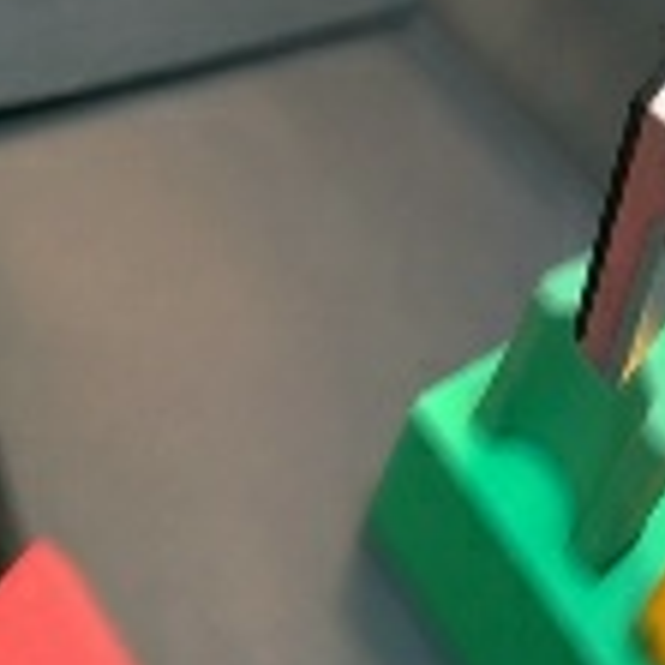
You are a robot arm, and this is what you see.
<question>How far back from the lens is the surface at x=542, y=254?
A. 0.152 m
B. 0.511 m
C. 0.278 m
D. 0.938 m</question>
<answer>B</answer>
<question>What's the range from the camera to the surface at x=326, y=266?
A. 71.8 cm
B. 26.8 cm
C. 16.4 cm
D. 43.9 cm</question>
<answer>D</answer>
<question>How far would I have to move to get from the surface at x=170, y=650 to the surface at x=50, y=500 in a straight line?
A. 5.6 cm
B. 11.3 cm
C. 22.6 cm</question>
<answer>A</answer>
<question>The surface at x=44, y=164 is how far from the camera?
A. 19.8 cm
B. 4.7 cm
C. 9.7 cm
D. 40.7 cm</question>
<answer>D</answer>
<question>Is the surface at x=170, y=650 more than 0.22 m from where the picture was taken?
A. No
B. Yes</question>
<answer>B</answer>
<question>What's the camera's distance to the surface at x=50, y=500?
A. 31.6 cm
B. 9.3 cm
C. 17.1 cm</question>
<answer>A</answer>
